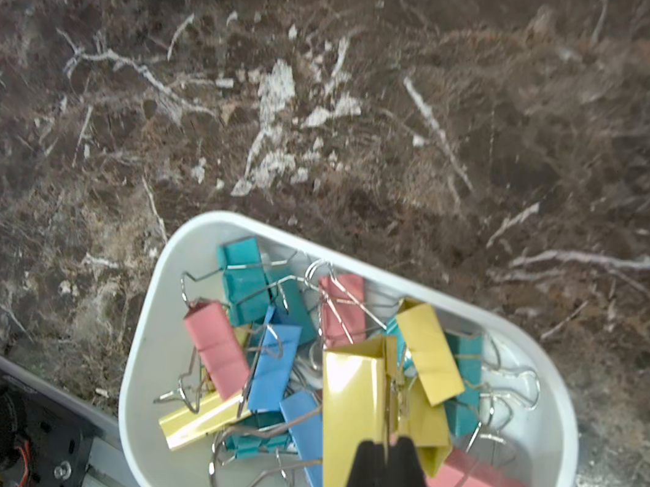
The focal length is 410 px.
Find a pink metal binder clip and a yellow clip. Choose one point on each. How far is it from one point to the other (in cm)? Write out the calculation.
Pink metal binder clip: pixel (207, 324), depth ≈ 22.4 cm
Yellow clip: pixel (421, 327), depth ≈ 21.5 cm
Difference in the image plane ≈ 11.5 cm
Depth difference = 22.4 − 21.5 = 0.9 cm
Straight-line distance = √(difference in the image plane² + depth difference²) = √(11.5² + 0.9²) = 11.5 cm
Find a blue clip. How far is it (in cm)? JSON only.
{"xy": [298, 403], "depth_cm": 23.4}
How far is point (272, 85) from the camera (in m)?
0.32
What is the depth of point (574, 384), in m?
0.23
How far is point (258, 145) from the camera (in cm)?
31.7
